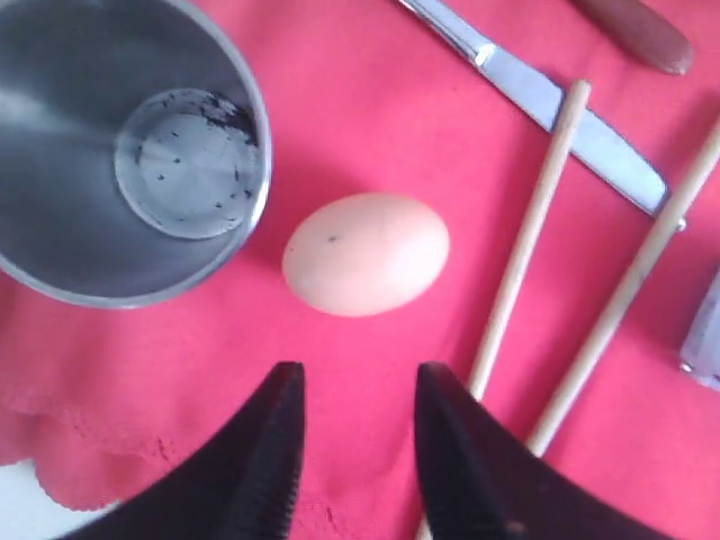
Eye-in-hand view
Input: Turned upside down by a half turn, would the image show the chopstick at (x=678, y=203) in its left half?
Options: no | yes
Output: yes
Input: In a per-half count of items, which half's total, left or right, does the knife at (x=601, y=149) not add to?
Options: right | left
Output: left
